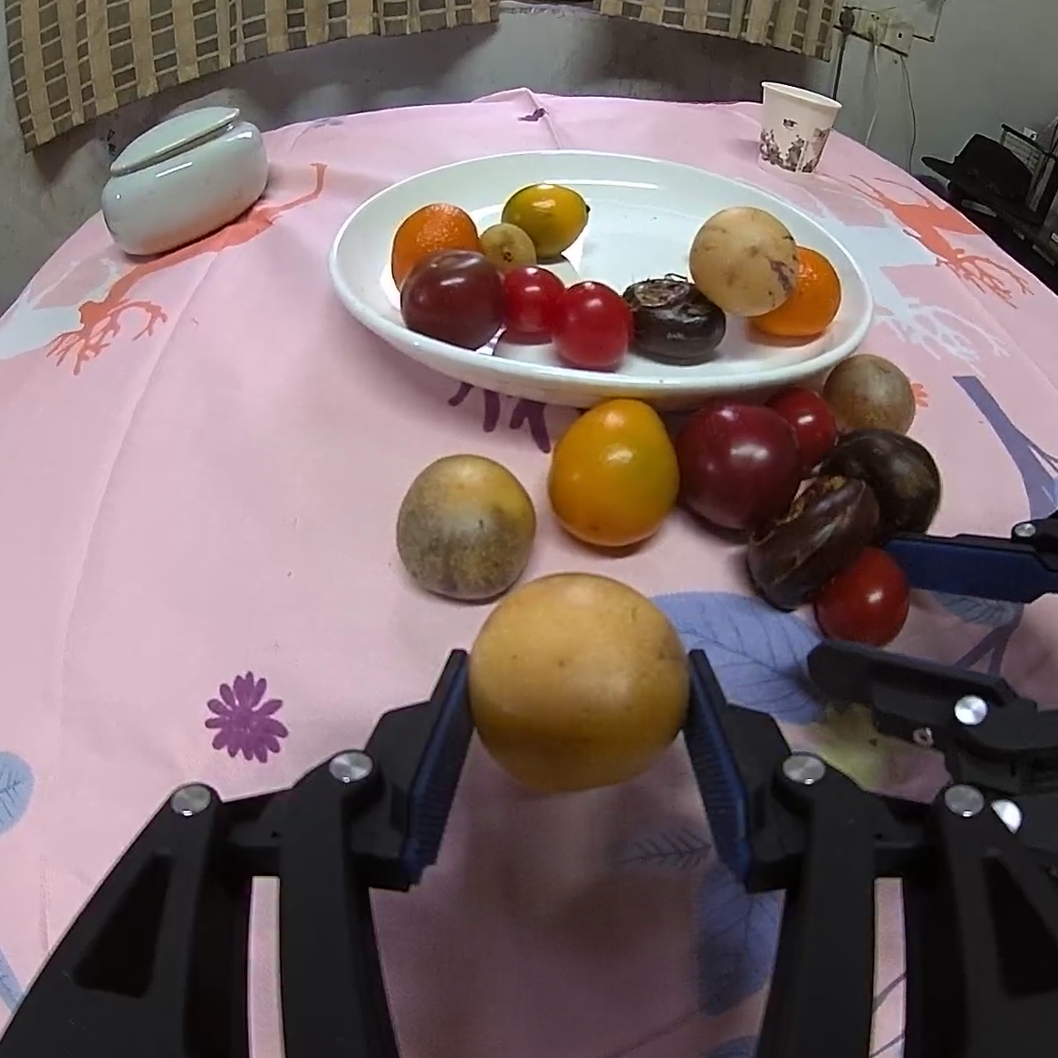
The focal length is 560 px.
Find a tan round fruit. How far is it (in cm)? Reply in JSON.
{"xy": [577, 666], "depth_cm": 9.7}
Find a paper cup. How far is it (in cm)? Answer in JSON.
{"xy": [799, 118], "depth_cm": 34.7}
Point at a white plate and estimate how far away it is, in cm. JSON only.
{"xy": [648, 208], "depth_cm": 30.6}
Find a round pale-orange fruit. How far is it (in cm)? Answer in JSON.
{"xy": [813, 302], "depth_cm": 20.2}
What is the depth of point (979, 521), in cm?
18.7
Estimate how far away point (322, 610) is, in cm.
14.9
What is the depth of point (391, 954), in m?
0.096
